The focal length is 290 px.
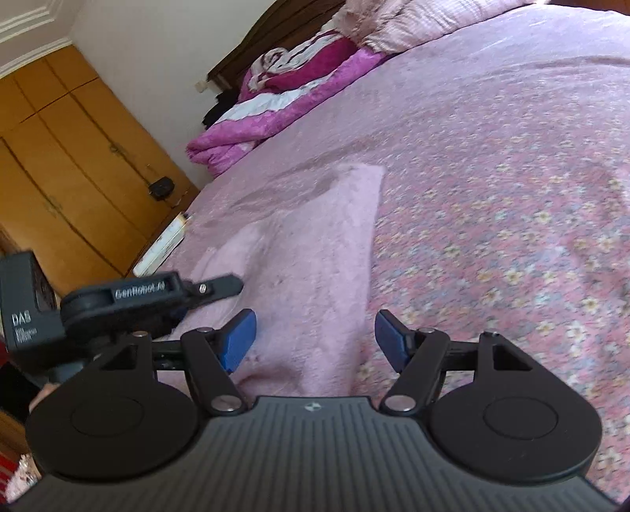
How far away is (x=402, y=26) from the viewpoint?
78.8 cm

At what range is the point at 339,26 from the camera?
48.59 inches

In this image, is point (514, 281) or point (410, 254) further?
point (410, 254)

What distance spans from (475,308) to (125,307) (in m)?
0.22

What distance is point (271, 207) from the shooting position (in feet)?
1.54

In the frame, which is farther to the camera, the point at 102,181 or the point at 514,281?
the point at 102,181

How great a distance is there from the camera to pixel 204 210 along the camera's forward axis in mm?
867

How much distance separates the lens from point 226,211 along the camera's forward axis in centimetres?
62.5

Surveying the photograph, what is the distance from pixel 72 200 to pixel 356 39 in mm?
2147

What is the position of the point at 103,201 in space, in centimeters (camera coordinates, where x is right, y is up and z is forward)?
(-164.1, 33.9, 186.4)

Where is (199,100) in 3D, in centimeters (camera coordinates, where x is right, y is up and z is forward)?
(-94.4, 119.7, 209.7)

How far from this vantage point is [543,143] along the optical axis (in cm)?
18.6

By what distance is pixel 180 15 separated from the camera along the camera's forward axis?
1567 millimetres

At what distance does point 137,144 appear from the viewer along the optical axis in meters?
2.24

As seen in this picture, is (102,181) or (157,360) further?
(102,181)

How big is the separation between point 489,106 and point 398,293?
273 mm

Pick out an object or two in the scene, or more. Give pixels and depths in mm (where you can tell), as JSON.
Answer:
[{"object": "bedspread", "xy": [492, 197], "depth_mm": 188}, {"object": "garment", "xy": [315, 244]}]

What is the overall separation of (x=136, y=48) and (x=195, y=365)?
2834mm
